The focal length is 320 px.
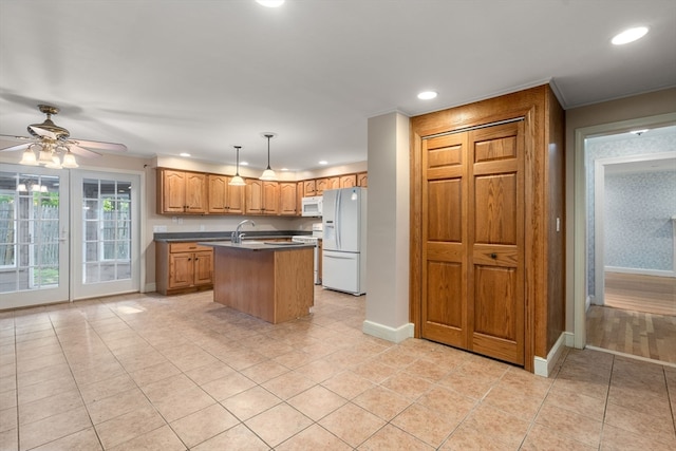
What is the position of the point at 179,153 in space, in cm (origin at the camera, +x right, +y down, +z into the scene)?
(-272, -123, 550)

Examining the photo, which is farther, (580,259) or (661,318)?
(661,318)

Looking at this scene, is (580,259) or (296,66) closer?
(296,66)

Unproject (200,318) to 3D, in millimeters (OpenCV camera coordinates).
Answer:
(-1750, 1180, 4090)

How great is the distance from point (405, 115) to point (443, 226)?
1209mm

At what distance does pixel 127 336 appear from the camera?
11.2ft

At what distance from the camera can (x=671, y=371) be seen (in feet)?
8.73

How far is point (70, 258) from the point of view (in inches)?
194

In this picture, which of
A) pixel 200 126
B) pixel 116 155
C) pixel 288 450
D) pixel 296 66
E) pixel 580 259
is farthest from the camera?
pixel 116 155

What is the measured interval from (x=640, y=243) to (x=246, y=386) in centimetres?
905

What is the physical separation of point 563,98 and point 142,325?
16.5 feet

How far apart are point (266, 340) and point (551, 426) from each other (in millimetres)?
2446

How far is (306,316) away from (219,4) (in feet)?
11.2

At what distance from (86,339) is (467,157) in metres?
4.22

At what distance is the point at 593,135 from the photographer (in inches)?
122

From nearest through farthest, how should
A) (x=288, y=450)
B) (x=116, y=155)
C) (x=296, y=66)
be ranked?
(x=288, y=450) < (x=296, y=66) < (x=116, y=155)

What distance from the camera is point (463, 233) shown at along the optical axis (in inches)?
119

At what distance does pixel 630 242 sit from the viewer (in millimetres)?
7434

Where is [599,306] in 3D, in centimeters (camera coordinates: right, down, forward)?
(390, 121, 480)

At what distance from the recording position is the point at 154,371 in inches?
103

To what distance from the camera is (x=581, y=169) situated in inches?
123

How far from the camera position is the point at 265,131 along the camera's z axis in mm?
4129

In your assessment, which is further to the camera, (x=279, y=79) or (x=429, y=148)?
(x=429, y=148)
